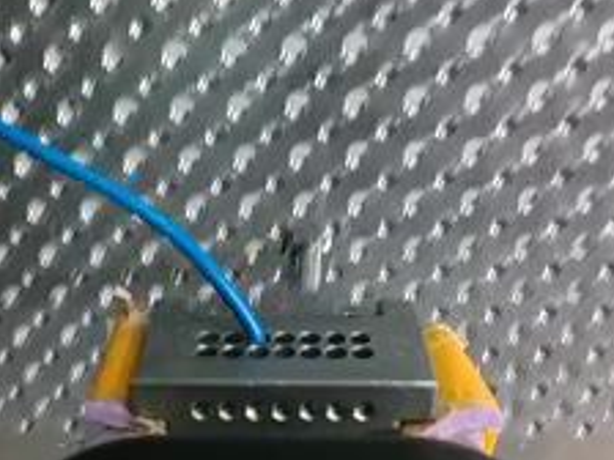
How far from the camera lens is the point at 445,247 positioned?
31.4 centimetres

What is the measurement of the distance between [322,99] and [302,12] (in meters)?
0.03

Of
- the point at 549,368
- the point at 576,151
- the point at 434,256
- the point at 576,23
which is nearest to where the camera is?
the point at 576,23

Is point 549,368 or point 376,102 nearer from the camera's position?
point 376,102

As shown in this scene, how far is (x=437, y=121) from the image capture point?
0.945ft

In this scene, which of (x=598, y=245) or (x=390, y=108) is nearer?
(x=390, y=108)

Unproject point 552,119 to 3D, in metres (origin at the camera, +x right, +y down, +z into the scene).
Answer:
(0.084, -0.038, 0.286)

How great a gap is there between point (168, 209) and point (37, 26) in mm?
80

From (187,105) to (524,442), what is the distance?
0.20m

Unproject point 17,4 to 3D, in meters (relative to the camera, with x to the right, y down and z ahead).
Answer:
(-0.096, -0.075, 0.270)

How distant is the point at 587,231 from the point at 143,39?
17.4cm

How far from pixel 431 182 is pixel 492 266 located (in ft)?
0.15

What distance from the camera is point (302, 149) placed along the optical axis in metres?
0.29

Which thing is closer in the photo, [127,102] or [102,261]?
[127,102]

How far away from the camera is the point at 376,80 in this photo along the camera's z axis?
281 millimetres

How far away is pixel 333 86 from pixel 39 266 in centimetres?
13.7

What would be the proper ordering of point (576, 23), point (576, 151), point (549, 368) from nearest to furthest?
1. point (576, 23)
2. point (576, 151)
3. point (549, 368)

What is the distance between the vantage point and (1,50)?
11.12 inches

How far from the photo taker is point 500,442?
36.4 cm

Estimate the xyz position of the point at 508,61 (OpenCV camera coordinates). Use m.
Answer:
(0.067, -0.056, 0.276)

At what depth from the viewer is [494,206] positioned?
0.30m

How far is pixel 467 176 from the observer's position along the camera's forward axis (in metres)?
0.30

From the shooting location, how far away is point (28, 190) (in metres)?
0.31
